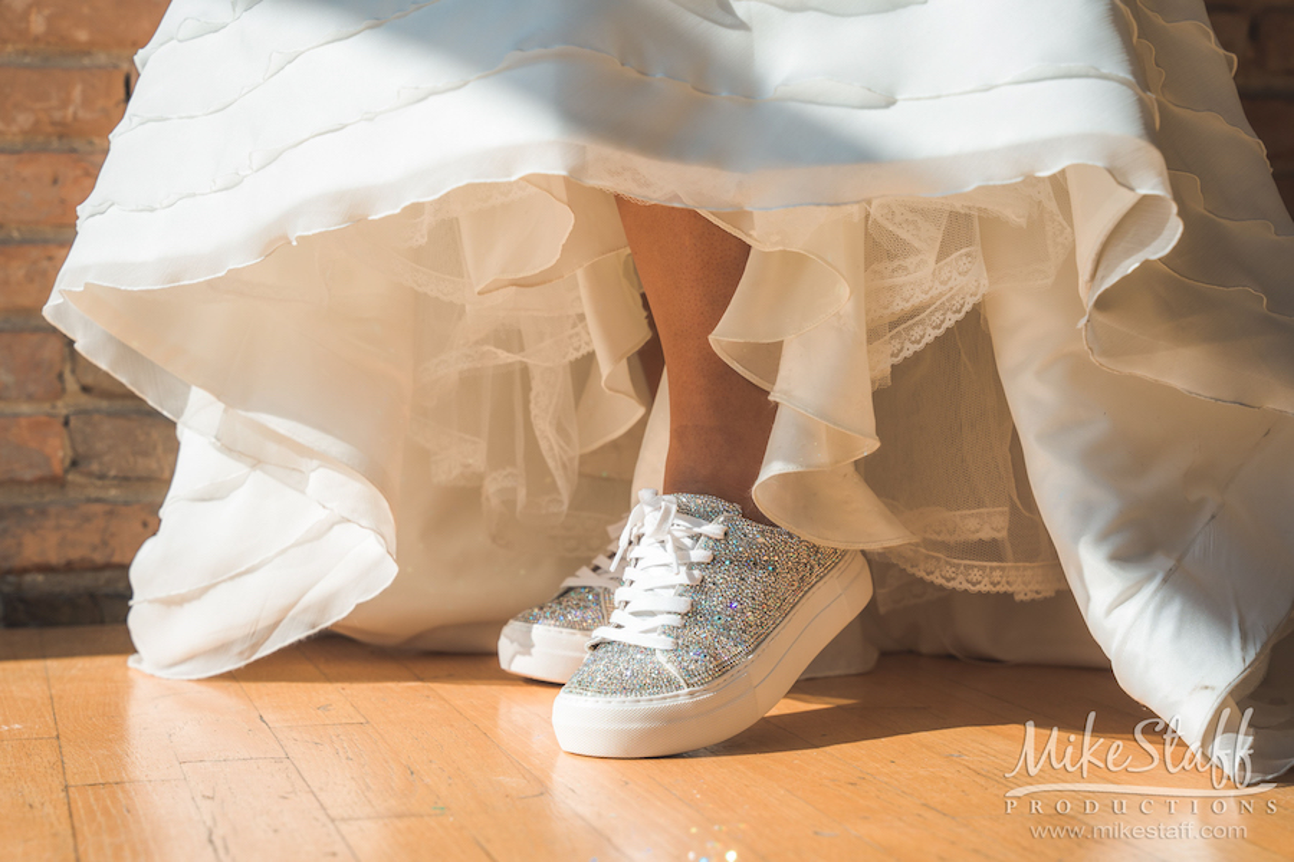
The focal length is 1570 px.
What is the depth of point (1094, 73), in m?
0.886
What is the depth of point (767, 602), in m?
1.063
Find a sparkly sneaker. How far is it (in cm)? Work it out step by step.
Pixel: (702, 629)
Edges: (561, 744), (811, 543)
Size in the image = sqrt((811 - 561)^2 + (744 - 543)^2) = 321 px
True size ≈ 21.5 cm
Depth = focal length * true size / size in the image = 1570 * 21.5 / 321 = 105.2 cm
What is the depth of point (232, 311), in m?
1.202
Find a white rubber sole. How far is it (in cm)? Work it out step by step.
Pixel: (722, 693)
Edges: (572, 753), (869, 598)
Size in the image = sqrt((869 - 572)^2 + (753 - 598)^2) = 335 px
True size ≈ 21.6 cm
Depth = focal length * true size / size in the image = 1570 * 21.6 / 335 = 101.2 cm
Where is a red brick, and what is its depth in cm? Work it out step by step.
Pixel: (122, 446)
Edges: (72, 441), (179, 450)
Size in the image = sqrt((179 - 72)^2 + (450 - 441)^2) = 107 px
True size ≈ 10.6 cm
Depth = focal length * true size / size in the image = 1570 * 10.6 / 107 = 155.5 cm
